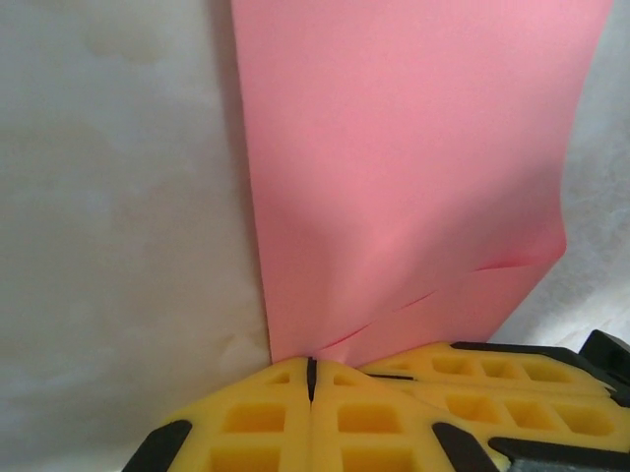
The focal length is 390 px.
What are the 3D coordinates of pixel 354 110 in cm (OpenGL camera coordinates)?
(0.9, 2.4, -7.1)

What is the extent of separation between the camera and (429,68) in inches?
2.99

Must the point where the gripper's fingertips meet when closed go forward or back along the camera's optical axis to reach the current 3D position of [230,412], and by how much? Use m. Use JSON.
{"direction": "back", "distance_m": 0.024}

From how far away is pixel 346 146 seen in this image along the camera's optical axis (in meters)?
0.074

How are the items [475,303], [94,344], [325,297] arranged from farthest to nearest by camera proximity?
[475,303]
[325,297]
[94,344]

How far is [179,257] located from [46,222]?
0.065 ft

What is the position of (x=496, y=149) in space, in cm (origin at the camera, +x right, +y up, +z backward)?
(4.7, 2.2, -9.6)

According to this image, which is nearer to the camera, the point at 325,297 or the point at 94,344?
the point at 94,344

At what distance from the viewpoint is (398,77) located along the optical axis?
2.87 inches

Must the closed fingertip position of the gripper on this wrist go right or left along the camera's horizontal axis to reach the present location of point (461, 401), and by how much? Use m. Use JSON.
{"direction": "right", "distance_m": 0.035}

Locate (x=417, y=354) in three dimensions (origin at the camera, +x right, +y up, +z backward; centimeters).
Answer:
(3.1, -3.3, -11.0)

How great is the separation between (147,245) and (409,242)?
0.059 metres

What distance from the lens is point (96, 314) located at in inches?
2.48

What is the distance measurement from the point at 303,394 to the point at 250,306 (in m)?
0.020

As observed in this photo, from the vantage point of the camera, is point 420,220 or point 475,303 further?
point 475,303

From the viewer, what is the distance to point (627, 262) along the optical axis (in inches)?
7.07

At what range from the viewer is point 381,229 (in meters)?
0.087

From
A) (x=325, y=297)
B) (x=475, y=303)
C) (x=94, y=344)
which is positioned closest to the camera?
(x=94, y=344)

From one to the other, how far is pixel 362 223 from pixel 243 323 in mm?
33

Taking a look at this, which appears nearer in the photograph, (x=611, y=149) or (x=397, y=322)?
(x=397, y=322)

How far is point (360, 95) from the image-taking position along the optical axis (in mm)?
71

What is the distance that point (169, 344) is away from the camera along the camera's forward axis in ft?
0.238

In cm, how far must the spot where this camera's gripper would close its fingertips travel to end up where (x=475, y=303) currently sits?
5.8

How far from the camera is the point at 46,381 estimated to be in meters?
0.063

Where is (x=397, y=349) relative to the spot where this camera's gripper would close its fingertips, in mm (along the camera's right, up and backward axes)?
(24, 3, -15)

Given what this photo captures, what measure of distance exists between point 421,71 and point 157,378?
79 millimetres
